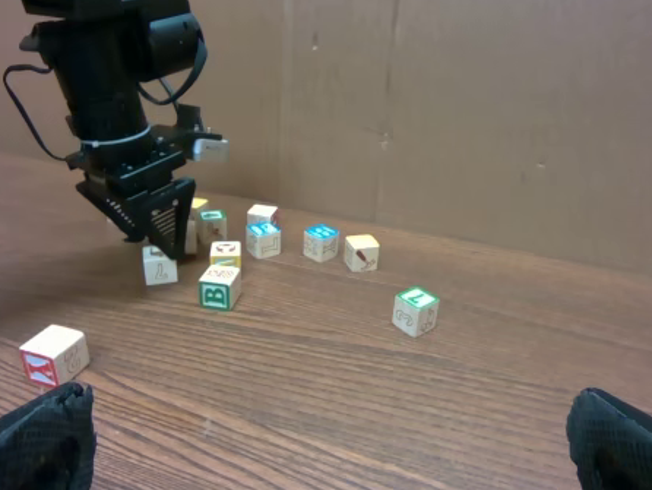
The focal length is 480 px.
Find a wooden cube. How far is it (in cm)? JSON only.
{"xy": [221, 281], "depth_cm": 43.4}
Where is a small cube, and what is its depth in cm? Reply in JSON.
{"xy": [56, 354], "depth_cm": 33.0}
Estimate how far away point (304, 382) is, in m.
0.366
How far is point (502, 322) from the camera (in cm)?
45.7
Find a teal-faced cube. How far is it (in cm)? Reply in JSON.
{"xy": [322, 237], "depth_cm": 53.0}
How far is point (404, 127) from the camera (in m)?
0.597
